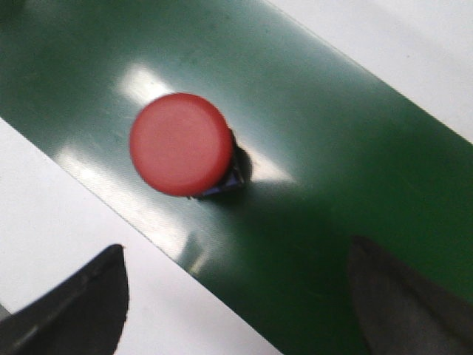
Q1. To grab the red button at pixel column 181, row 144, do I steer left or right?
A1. left

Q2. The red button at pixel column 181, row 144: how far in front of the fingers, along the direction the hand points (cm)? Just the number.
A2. 1.6

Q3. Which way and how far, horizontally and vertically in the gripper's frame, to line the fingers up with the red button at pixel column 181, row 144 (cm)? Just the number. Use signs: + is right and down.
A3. (-2.0, -3.7)

